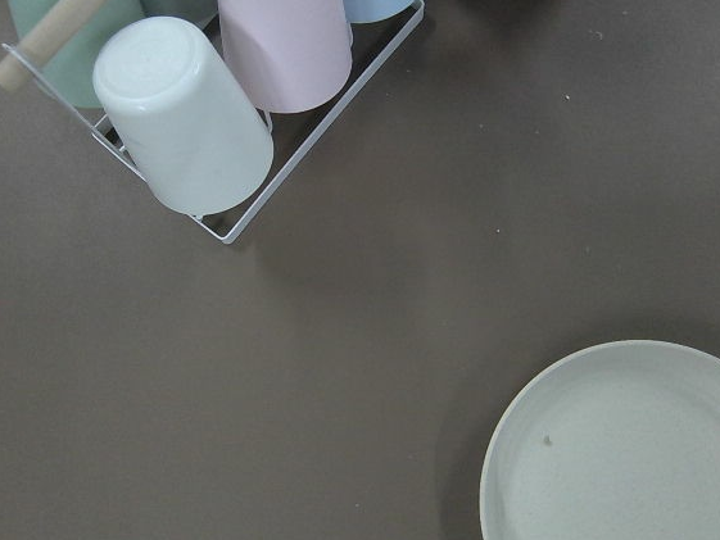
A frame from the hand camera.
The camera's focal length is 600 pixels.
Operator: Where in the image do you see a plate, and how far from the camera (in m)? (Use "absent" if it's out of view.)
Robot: (628, 467), 0.374 m
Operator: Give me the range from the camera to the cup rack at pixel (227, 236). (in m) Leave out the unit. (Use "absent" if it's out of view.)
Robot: 0.408
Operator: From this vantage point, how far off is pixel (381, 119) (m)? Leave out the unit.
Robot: 0.432
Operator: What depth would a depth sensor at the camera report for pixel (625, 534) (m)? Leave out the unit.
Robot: 0.366
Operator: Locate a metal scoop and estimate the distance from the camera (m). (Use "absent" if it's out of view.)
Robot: absent
